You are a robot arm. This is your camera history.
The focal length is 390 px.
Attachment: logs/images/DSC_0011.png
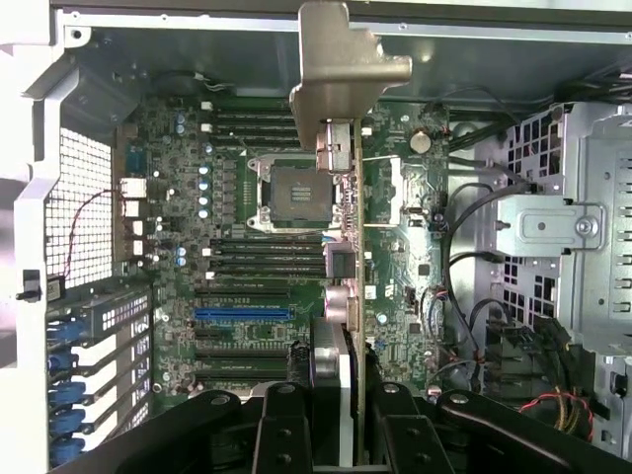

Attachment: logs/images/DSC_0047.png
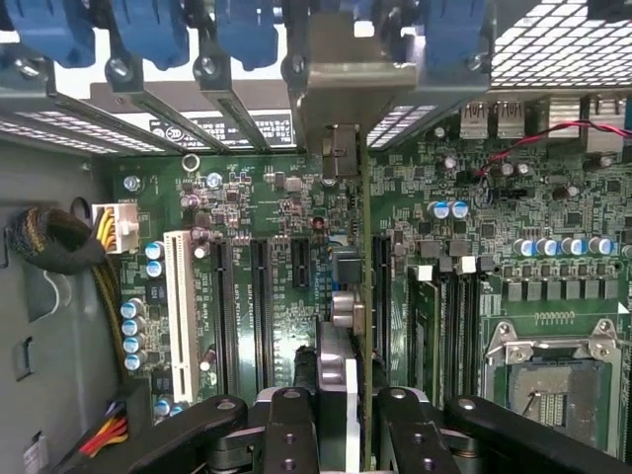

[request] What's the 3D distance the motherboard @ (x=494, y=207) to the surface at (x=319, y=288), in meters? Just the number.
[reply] 0.100
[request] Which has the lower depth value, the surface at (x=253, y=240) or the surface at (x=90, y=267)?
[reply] surface at (x=90, y=267)
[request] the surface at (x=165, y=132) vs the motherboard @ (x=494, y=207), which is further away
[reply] motherboard @ (x=494, y=207)
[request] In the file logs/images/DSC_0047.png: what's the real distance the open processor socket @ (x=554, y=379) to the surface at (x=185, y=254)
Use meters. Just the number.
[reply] 0.207
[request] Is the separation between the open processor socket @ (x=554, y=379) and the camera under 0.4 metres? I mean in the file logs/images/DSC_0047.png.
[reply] Yes.
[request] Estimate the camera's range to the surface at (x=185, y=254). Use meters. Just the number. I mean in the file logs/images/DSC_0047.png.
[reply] 0.190
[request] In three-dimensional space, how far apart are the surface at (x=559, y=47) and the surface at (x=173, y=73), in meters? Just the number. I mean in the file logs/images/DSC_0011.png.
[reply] 0.276
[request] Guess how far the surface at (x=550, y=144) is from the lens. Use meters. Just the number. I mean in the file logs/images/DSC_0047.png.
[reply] 0.187
